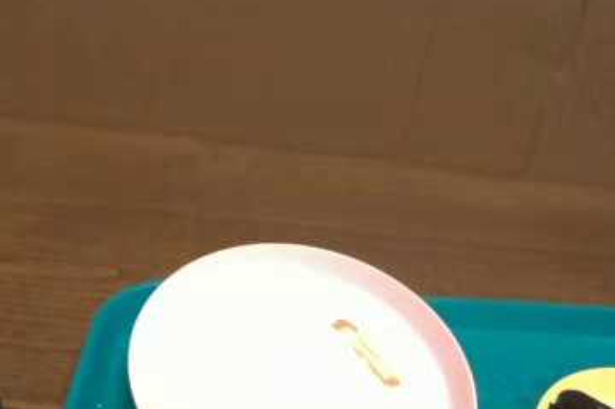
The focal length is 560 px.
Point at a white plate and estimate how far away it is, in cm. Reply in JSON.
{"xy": [301, 373], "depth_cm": 32.1}
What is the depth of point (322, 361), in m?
0.330
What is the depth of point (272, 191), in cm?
52.2
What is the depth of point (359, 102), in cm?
59.4
